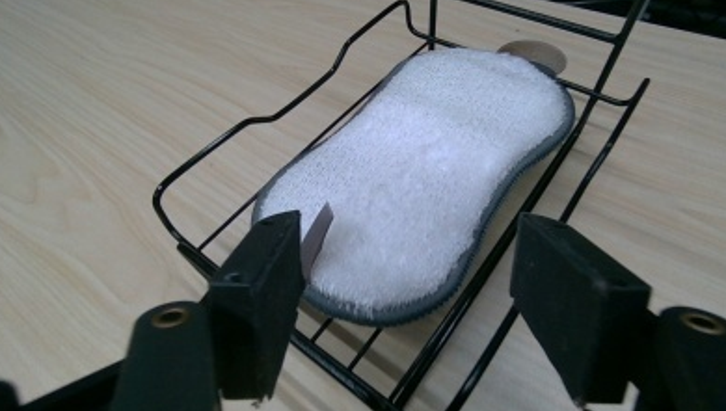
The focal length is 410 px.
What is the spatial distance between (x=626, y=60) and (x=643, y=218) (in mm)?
136

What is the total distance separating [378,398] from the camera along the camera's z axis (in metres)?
0.130

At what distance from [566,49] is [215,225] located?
0.883ft

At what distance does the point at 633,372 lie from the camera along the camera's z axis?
0.069m

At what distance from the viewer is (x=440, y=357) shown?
6.83 inches

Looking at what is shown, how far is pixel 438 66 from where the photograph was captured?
0.679 feet

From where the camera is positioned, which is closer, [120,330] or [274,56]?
[120,330]

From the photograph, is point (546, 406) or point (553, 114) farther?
point (553, 114)

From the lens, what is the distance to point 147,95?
1.011 ft

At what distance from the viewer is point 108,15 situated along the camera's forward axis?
15.44 inches

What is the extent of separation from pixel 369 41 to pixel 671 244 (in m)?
0.241

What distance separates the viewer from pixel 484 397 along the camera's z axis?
6.39 inches

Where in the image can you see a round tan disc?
(533, 53)

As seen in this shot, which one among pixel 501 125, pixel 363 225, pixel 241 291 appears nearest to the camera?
pixel 241 291

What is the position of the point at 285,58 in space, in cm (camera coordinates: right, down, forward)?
(-6.0, -11.5, 31.8)

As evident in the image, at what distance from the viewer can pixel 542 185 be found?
0.219m

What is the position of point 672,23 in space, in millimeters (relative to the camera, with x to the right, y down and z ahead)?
(977, -576, 1260)
